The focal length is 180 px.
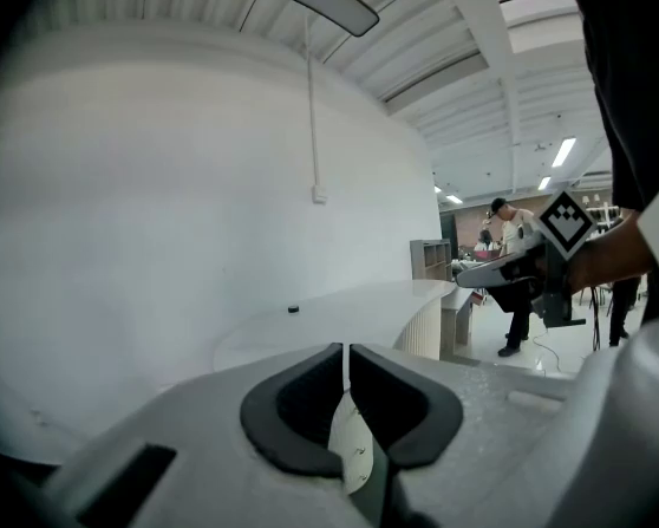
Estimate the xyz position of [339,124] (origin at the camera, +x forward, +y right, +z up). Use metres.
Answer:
(1.110, 0.056, 1.034)

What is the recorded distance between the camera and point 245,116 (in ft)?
2.386

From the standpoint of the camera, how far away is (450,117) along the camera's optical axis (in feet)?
5.445

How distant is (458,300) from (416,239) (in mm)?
767

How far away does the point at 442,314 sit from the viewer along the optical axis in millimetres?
1375

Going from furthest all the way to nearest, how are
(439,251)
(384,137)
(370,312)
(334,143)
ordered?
1. (439,251)
2. (384,137)
3. (334,143)
4. (370,312)

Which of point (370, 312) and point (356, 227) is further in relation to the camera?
point (356, 227)

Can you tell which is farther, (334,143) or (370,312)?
(334,143)

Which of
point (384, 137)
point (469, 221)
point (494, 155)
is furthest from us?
point (469, 221)

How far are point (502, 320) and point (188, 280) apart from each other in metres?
3.544

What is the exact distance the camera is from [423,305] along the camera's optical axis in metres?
0.652

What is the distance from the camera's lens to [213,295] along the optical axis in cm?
68.8

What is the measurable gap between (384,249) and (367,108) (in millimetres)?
1379

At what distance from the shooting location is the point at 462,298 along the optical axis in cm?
153.1

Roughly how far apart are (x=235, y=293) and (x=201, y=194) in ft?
1.487

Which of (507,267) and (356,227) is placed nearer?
(507,267)

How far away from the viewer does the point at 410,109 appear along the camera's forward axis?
1.437 m

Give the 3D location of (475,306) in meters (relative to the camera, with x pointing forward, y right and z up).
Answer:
(2.709, 2.747, -0.841)

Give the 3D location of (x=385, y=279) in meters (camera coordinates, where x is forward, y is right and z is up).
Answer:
(1.361, 0.443, -0.124)

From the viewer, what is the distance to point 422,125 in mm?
1952

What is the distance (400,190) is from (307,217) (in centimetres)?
111.4

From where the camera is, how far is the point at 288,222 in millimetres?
896

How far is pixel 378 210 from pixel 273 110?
3.290 ft
